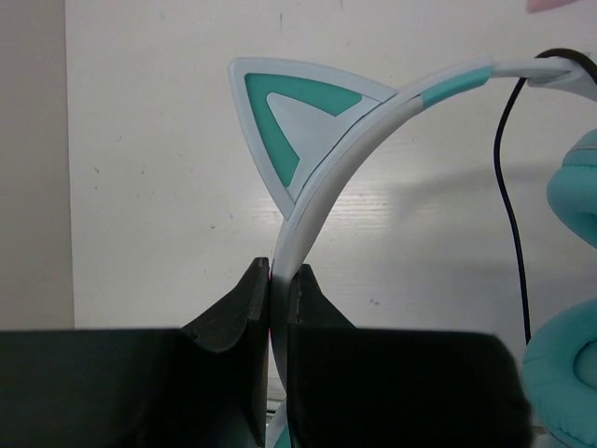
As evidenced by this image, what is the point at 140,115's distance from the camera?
1.441 feet

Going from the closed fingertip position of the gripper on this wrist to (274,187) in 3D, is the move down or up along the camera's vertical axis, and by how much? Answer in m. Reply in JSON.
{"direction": "up", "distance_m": 0.030}

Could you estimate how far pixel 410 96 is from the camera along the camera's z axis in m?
0.112

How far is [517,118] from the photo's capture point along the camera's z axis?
310 mm

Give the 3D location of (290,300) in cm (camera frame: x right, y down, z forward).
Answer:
(-0.2, 2.0, 10.0)

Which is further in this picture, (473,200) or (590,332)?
(473,200)

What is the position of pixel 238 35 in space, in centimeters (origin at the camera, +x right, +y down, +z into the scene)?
(-6.6, -21.0, 39.7)

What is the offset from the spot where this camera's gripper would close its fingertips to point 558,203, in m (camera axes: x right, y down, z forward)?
(0.114, -0.027, 0.001)

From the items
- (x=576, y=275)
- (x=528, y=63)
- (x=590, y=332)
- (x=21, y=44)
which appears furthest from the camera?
(x=21, y=44)

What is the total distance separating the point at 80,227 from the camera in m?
0.469

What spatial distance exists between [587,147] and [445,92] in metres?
0.072

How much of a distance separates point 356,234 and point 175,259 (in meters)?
0.212

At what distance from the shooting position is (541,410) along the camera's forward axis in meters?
0.156

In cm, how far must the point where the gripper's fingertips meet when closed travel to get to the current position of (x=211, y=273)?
27.6

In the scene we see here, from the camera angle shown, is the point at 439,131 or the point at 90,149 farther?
the point at 90,149

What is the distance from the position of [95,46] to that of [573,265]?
1.884 feet

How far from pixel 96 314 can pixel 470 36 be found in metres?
0.515

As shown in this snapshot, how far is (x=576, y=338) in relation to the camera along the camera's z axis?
0.162 meters

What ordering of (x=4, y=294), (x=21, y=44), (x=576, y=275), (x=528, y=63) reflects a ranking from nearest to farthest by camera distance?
(x=528, y=63)
(x=576, y=275)
(x=4, y=294)
(x=21, y=44)

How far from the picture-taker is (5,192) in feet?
1.306

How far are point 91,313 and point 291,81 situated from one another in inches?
18.18

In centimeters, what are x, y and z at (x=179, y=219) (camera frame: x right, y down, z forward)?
(-13.7, -0.9, 42.1)

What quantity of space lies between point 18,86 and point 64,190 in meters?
0.128

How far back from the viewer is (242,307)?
0.303 feet

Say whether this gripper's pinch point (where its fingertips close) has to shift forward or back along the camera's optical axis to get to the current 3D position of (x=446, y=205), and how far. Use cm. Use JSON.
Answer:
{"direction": "forward", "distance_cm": 18.0}

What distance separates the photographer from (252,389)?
68mm

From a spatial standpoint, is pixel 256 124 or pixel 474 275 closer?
pixel 256 124
